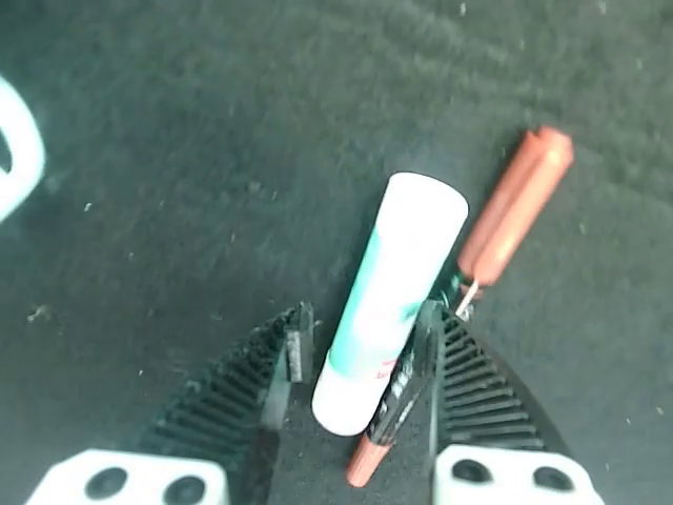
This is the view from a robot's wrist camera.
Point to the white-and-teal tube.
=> x=393, y=279
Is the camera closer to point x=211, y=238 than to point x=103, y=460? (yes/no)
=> No
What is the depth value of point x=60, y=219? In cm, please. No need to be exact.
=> About 14 centimetres
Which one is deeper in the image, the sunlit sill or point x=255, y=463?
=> No sunlit sill in view
